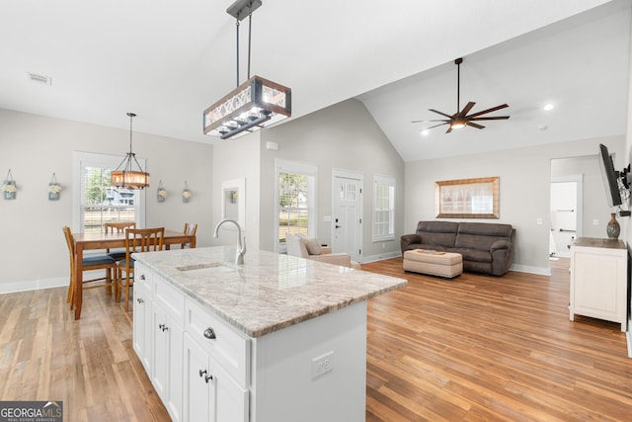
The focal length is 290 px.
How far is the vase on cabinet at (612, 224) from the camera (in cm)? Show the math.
Edges: (613, 212), (613, 239)
Actual size: about 34.8 cm
Size in the image = 239 - 212 = 27 px
Distance = focal length * actual size / size in the image = 290 * 34.8 / 27 = 373.8 cm
